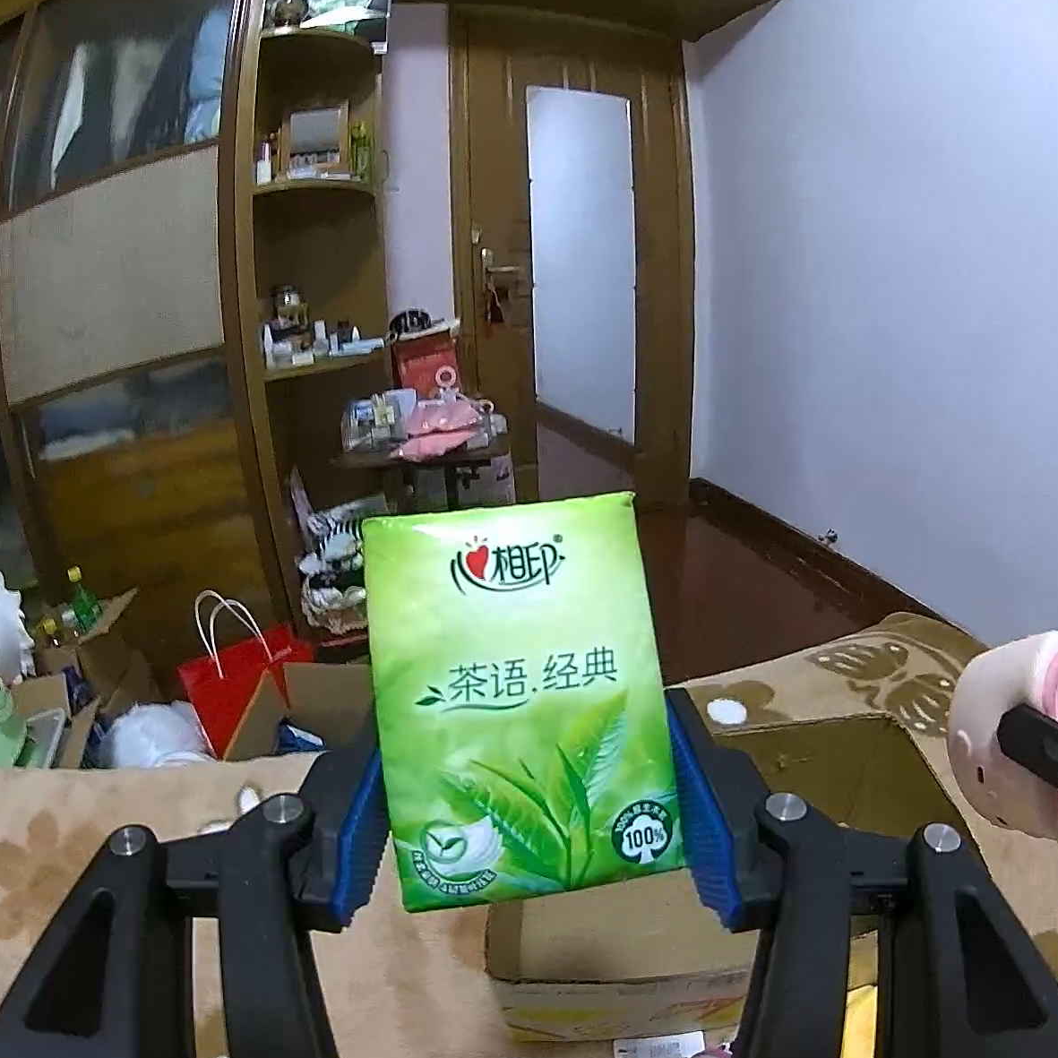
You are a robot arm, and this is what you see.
Relative to the red bag at (219, 684), is the green tissue pack on the left or the right in the image? right
Moving the red bag at (219, 684) horizontally to reach the box at (568, 959): right or left? right
Looking at the gripper camera image, is the green tissue pack wider than 2 centimeters? Answer yes or no. yes
Looking at the red bag at (219, 684), would the box at (568, 959) have to come closer to the camera or go farther from it to end up there? farther
